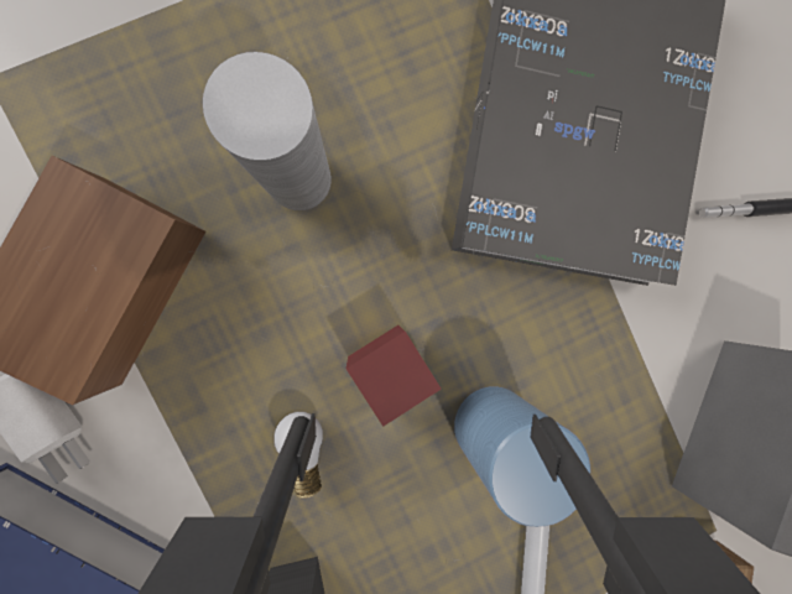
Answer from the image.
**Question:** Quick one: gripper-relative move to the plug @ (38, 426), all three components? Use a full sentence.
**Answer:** The hand-frame displacement from the fingertips to the plug @ (38, 426) is 17.7 centimetres to the left, 3.4 centimetres down and 4.8 centimetres forward.

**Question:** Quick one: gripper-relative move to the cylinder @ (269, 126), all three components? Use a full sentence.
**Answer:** The hand-frame displacement from the fingertips to the cylinder @ (269, 126) is 5.0 centimetres to the left, 9.3 centimetres up and 2.8 centimetres forward.

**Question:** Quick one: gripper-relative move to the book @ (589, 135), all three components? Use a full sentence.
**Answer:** The hand-frame displacement from the fingertips to the book @ (589, 135) is 9.2 centimetres to the right, 9.8 centimetres up and 10.8 centimetres forward.

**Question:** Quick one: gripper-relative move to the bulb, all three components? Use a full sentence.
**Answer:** The hand-frame displacement from the fingertips to the bulb is 5.1 centimetres to the left, 6.6 centimetres down and 5.3 centimetres forward.

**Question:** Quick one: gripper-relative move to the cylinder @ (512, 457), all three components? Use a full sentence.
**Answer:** The hand-frame displacement from the fingertips to the cylinder @ (512, 457) is 3.9 centimetres to the right, 3.3 centimetres down and 2.4 centimetres forward.

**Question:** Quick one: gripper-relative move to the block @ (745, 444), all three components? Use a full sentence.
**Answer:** The hand-frame displacement from the fingertips to the block @ (745, 444) is 17.3 centimetres to the right, 5.5 centimetres down and 6.0 centimetres forward.

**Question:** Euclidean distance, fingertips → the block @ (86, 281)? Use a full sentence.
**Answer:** The gap from the gripper tips to the block @ (86, 281) is around 15.6 centimetres.

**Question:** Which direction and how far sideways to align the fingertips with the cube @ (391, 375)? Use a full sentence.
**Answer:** The horizontal offset in the image from the tool tip to the cube @ (391, 375) is 1.1 centimetres to the left.

